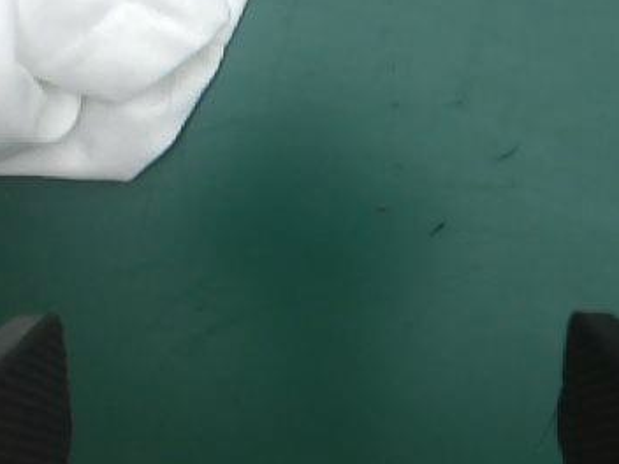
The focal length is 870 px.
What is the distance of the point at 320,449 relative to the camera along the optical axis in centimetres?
28.7

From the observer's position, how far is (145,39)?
0.262m

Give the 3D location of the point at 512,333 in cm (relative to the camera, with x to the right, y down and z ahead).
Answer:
(6.5, 3.2, 28.5)

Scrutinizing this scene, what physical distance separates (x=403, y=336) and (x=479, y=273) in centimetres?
3.2

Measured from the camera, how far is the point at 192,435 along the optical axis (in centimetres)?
28.5

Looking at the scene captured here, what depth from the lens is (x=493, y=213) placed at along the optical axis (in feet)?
0.925

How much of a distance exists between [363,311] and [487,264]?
0.043 m

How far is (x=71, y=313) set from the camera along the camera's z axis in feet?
0.920

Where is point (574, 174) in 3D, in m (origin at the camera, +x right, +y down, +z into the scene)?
(0.085, -0.019, 0.282)

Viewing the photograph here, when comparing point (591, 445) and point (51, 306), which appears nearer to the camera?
point (591, 445)

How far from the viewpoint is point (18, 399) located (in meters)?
0.105

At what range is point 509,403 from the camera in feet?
0.942

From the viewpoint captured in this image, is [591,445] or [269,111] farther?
[269,111]

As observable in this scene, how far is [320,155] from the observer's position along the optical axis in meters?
0.278

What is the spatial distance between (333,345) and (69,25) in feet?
0.429

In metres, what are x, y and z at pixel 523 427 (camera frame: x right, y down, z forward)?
(0.068, 0.062, 0.288)

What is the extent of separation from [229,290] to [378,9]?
103 millimetres

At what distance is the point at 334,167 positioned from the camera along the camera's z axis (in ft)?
0.915

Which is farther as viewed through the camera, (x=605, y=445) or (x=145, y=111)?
(x=145, y=111)

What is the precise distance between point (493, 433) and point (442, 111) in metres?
0.104

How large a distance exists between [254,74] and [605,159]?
4.59 inches
